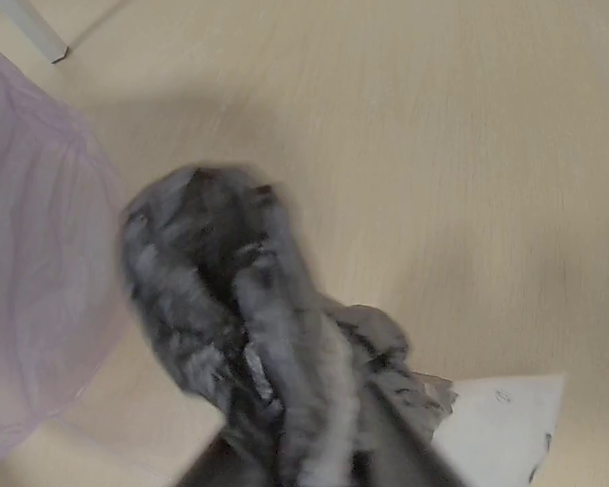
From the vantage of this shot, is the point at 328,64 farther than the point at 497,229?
Yes

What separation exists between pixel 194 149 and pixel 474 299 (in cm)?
23.0

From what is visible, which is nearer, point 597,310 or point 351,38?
point 597,310

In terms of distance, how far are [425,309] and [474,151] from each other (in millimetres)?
112

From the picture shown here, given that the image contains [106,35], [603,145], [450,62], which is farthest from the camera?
[106,35]

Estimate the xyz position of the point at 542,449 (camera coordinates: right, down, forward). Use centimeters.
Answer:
(12.3, 11.3, 15.2)

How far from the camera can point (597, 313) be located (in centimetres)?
16.9

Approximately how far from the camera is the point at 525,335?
177 mm

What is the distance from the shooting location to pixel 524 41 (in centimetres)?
23.7

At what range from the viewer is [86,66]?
357mm

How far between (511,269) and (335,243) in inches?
4.26

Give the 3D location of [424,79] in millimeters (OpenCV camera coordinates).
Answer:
(94, -125, 245)

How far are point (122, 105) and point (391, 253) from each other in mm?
293

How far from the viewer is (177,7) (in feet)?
1.167

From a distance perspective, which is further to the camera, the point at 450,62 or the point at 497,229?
the point at 450,62

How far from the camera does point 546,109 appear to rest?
214mm

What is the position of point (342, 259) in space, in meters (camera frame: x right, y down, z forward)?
(0.023, 0.010, 0.217)

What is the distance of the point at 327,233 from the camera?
0.735 ft

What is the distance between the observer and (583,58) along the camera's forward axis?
22.0 centimetres

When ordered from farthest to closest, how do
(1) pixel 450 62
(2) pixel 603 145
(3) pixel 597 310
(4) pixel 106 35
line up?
(4) pixel 106 35 > (1) pixel 450 62 > (2) pixel 603 145 > (3) pixel 597 310

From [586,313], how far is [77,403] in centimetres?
33.9

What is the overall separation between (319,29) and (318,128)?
117 millimetres

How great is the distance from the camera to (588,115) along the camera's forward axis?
0.673ft
